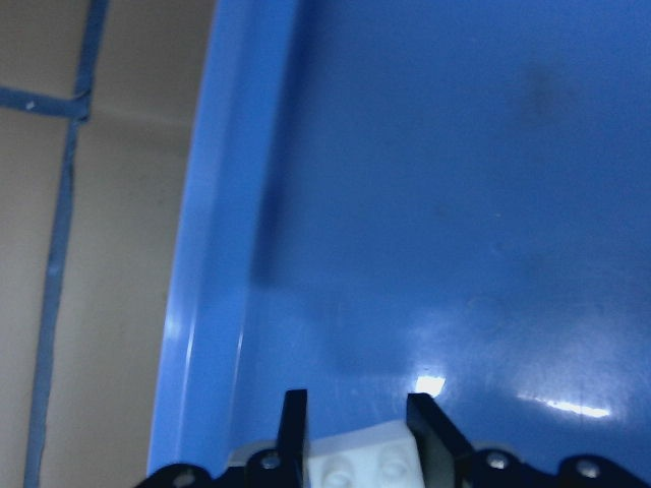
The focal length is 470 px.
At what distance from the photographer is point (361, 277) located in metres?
0.22

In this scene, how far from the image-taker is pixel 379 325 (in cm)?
22.0

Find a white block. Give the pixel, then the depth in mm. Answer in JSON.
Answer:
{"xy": [361, 465], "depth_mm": 140}

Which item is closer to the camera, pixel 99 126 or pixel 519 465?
pixel 519 465

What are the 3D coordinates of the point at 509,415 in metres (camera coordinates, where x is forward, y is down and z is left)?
(0.213, 0.077, -0.082)

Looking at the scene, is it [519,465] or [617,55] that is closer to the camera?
[519,465]

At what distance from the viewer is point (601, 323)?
203 millimetres

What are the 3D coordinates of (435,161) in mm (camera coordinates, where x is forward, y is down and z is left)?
(211, -38, -48)

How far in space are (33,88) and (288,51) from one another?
0.14 metres

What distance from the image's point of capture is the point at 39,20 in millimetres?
238

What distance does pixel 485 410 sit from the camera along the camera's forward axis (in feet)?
0.70

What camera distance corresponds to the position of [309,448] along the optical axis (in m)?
0.14

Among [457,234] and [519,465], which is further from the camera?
[457,234]

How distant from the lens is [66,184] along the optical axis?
0.24m

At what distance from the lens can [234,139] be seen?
0.624 ft

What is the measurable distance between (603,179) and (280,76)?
145 millimetres

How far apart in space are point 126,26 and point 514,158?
0.20m

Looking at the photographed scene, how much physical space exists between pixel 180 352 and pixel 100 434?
0.319 feet
